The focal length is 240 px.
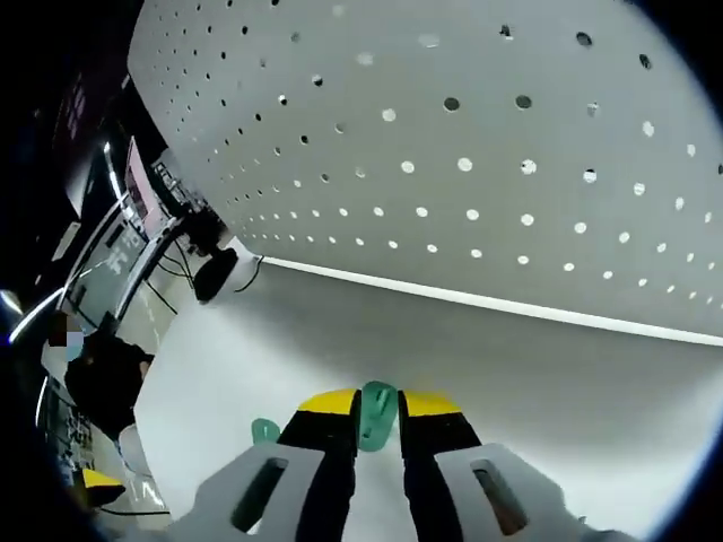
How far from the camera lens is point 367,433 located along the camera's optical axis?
11.9 centimetres

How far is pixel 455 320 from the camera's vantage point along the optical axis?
15.3 centimetres

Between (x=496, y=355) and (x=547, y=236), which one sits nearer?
(x=547, y=236)

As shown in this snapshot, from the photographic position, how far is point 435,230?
0.396 feet

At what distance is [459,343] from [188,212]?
702 mm

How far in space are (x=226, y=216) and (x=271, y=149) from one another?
0.166 m

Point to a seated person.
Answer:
(102, 390)

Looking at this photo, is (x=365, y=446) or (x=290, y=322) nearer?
(x=365, y=446)

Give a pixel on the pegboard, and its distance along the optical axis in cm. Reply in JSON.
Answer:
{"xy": [508, 169], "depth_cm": 7.4}

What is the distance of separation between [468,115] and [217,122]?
0.162 m

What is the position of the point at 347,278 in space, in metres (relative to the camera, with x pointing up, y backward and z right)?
(-0.001, -0.216, -0.026)

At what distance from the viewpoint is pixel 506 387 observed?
0.112m

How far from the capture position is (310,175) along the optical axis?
0.419 feet

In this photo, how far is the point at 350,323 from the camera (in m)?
0.183

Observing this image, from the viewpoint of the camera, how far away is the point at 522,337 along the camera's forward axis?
127mm

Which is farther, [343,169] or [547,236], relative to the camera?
[343,169]

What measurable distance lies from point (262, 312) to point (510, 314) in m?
0.230

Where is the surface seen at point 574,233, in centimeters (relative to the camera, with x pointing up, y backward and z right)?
(1.9, -7.6, 8.7)

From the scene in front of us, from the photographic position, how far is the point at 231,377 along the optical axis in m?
0.189
